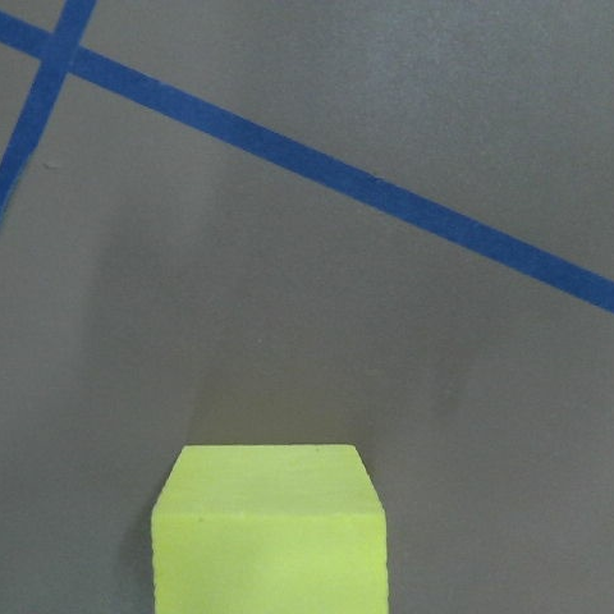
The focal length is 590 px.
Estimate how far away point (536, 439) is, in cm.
21.1
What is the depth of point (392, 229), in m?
0.208
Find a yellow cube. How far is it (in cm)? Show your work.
Position in the image: (266, 530)
Opposite edges: (152, 529), (385, 529)
Size in the image = 385 − 152 = 233 px
Actual size ≈ 6.1 cm
Distance = focal length × actual size / size in the image = 590 × 6.1 / 233 = 15.4 cm
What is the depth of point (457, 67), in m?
0.203
